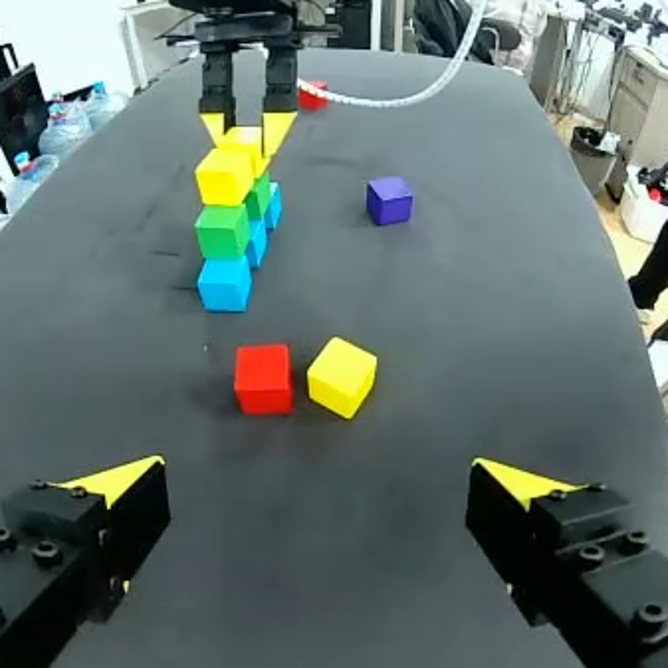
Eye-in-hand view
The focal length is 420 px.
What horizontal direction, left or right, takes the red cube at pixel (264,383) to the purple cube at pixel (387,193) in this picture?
Right
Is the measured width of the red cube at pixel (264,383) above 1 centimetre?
Yes
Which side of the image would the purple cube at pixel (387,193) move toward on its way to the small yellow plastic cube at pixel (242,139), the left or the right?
Left
